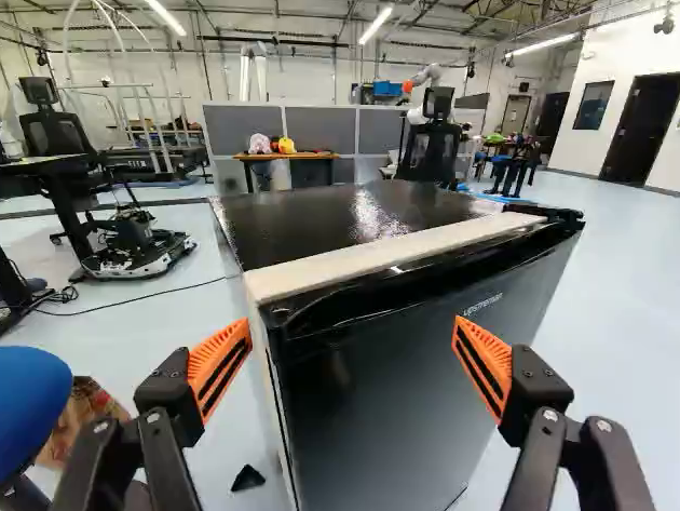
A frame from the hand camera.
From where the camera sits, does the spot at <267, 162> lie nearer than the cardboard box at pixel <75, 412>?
no
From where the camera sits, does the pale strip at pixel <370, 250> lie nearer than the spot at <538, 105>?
yes
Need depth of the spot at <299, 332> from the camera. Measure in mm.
Estimated at 171 millimeters.
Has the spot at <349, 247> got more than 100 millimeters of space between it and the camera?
yes
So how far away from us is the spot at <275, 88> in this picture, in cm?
Depth: 696.1 centimeters.
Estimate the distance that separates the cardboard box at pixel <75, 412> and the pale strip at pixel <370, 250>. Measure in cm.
That's roughly 96.0 centimeters.
